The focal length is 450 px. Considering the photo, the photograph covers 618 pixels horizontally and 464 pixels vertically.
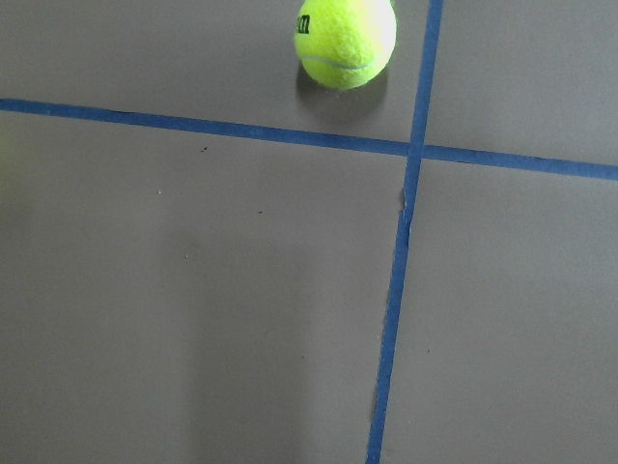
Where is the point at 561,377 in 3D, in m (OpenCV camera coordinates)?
(0.185, 0.108, 0.328)

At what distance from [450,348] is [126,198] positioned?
0.274 meters

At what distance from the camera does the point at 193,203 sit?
0.347m

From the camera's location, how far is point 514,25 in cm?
32.4

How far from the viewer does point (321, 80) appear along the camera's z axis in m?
0.301

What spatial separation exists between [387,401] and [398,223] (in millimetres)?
135

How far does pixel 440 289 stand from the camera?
0.333 m

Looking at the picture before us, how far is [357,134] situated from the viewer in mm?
335

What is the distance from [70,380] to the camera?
1.180ft

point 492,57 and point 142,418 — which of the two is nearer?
point 492,57

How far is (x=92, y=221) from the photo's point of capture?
35.5cm

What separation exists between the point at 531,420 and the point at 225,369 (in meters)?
0.233

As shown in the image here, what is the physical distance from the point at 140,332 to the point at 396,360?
20.1cm

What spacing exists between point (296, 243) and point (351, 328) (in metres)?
0.077

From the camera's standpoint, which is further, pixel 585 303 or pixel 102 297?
pixel 102 297

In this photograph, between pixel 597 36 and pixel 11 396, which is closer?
pixel 597 36

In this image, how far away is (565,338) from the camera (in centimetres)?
32.7

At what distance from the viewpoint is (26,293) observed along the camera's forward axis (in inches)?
14.20

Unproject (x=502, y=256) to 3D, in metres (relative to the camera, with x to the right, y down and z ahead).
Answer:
(0.142, 0.019, 0.329)

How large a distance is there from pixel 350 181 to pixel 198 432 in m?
0.230

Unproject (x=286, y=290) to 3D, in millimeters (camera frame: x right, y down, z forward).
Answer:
(-18, 46, 343)
